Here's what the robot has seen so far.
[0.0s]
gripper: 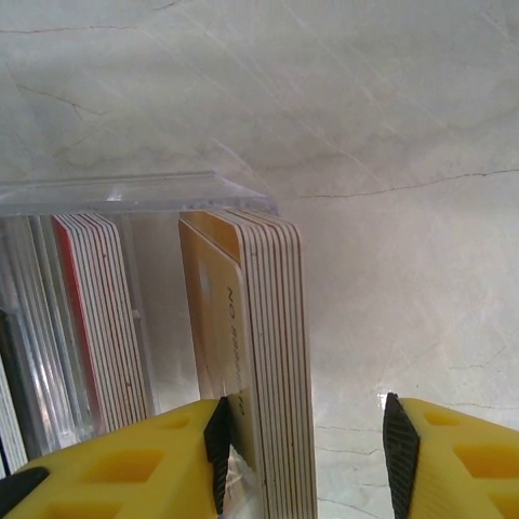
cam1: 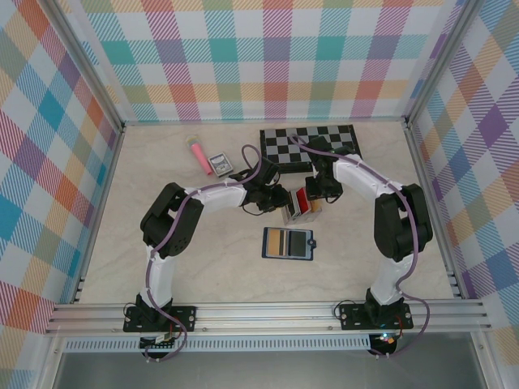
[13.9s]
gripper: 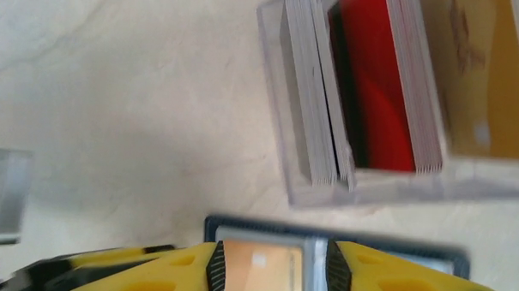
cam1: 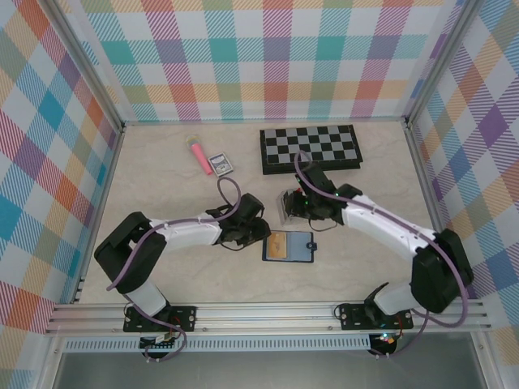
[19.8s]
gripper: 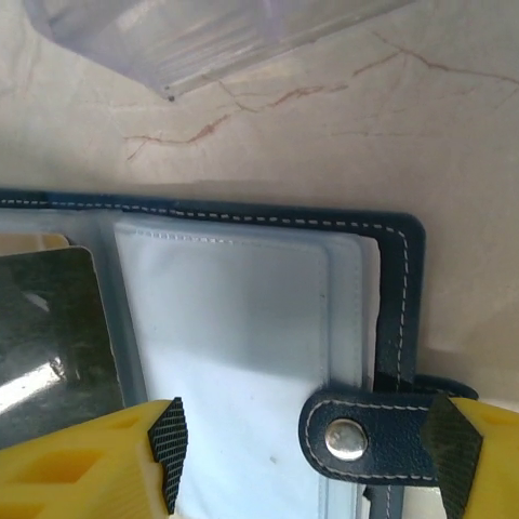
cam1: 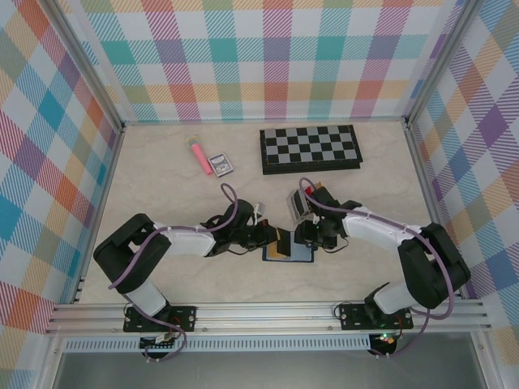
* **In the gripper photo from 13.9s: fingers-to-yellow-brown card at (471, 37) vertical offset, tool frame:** Up 4.9 centimetres.
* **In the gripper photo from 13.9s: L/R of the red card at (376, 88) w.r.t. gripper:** Right.
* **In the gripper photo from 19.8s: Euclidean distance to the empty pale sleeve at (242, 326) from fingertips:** 2.6 centimetres.
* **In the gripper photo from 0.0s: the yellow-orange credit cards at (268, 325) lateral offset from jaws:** Left 0.7 centimetres.
